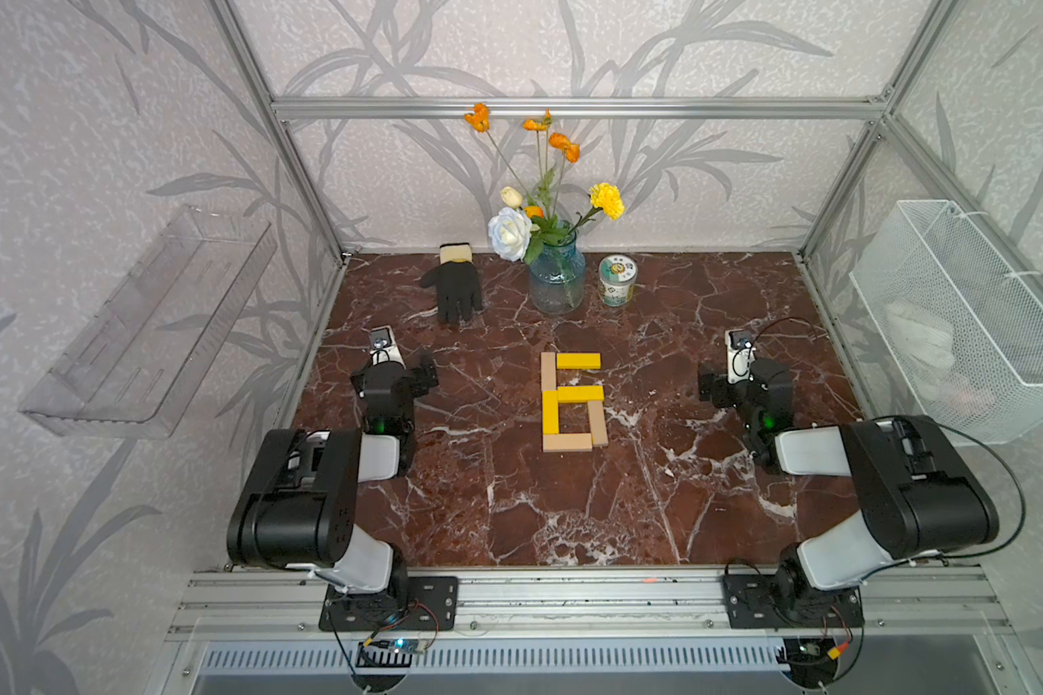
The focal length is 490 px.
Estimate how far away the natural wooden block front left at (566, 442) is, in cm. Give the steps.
Edges: (541, 442), (591, 442)
Physical span ≈ 9.2 cm
Apparent span = 591 − 541 = 50 px
Distance from the camera = focal length × physical span / apparent span = 490 × 9.2 / 50 = 90.2 cm
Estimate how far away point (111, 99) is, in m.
0.640
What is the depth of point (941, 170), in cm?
84.3
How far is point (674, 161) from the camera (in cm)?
108.9
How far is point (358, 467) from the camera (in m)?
0.514
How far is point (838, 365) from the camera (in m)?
1.039
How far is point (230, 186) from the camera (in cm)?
87.7
